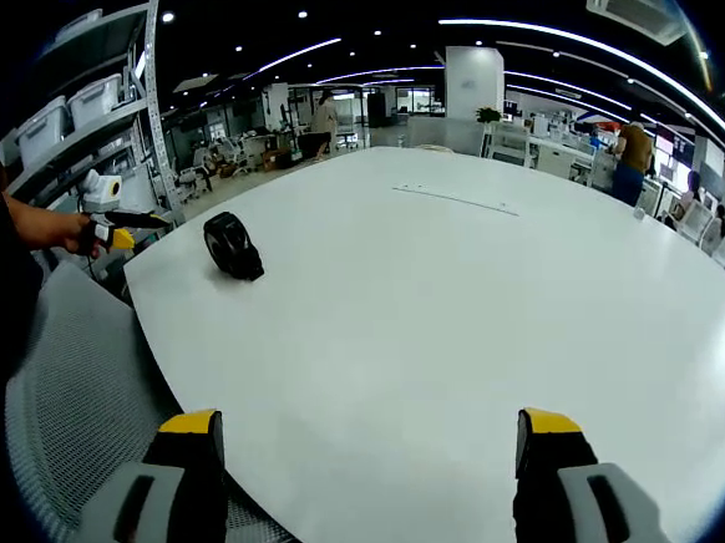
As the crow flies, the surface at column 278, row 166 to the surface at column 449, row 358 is 195 in.
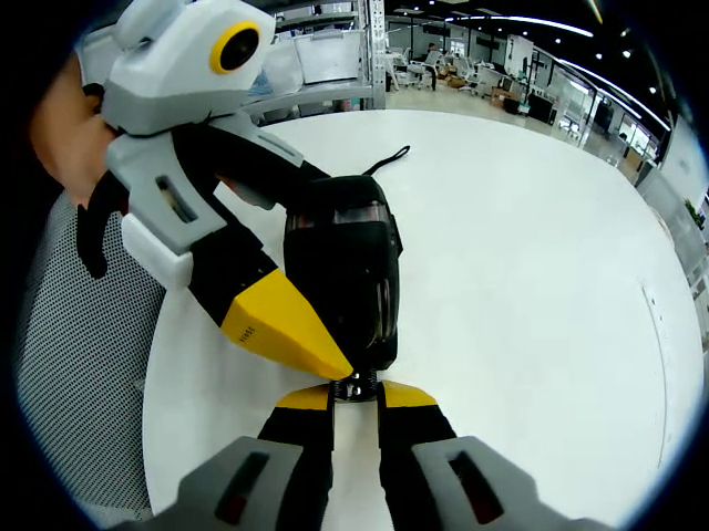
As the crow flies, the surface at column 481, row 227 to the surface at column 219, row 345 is 9 in.
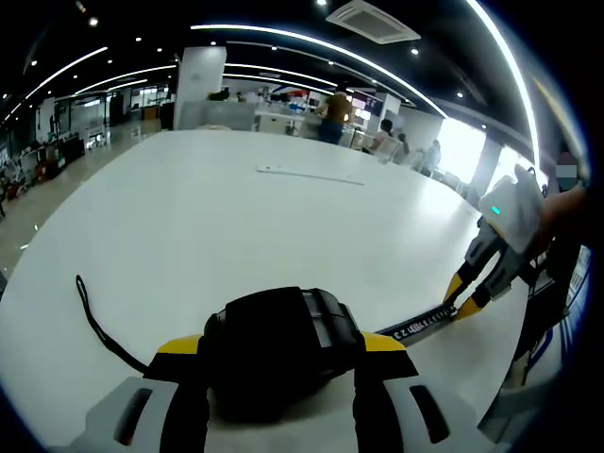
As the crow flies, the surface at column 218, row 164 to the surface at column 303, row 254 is 13 in.
